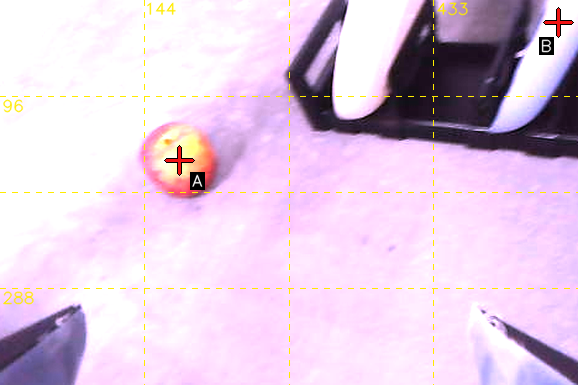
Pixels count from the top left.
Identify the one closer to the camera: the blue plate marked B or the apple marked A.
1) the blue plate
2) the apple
1) the blue plate
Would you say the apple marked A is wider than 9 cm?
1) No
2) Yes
1) No
